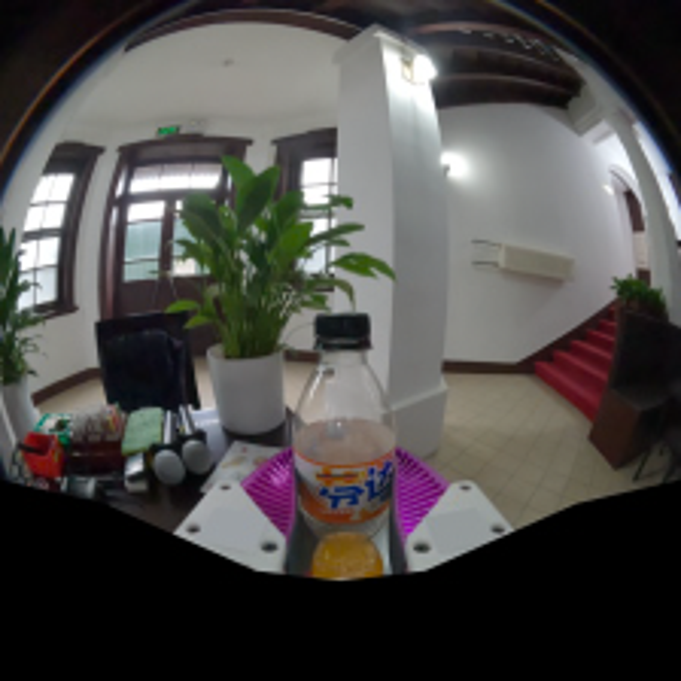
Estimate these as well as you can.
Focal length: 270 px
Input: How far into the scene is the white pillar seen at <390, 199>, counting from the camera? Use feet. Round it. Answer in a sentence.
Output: The camera is separated from the white pillar seen at <390, 199> by 4 feet.
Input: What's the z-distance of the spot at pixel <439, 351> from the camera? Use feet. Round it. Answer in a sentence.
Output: In this image, the depth of the spot at pixel <439, 351> is roughly 5 feet.
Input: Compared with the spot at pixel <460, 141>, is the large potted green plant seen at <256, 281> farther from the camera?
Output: No.
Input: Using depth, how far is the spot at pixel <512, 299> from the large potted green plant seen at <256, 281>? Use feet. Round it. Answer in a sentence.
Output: The segment joining the spot at pixel <512, 299> and the large potted green plant seen at <256, 281> has a length of 10 feet.
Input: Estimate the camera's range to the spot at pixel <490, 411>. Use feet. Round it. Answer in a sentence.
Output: The spot at pixel <490, 411> is at a depth of 6 feet.
